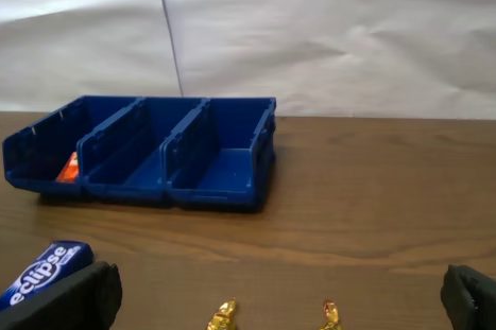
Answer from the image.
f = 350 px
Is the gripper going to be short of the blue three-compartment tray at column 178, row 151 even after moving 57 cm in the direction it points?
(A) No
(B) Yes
(A)

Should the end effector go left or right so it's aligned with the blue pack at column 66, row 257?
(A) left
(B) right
(A)

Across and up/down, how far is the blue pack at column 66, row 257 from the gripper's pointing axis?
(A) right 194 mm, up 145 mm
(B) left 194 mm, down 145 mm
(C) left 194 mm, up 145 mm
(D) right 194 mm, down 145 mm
(B)

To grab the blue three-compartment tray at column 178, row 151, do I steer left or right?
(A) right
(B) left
(B)

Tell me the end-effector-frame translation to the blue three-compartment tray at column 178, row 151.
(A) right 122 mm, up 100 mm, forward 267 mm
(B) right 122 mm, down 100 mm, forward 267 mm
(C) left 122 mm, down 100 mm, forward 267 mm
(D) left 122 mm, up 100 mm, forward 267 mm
(C)

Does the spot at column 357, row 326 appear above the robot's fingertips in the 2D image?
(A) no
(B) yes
(A)

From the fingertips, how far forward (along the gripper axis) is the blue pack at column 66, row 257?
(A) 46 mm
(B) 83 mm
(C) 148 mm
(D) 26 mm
(C)

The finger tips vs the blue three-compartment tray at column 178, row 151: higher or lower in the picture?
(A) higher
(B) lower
(B)

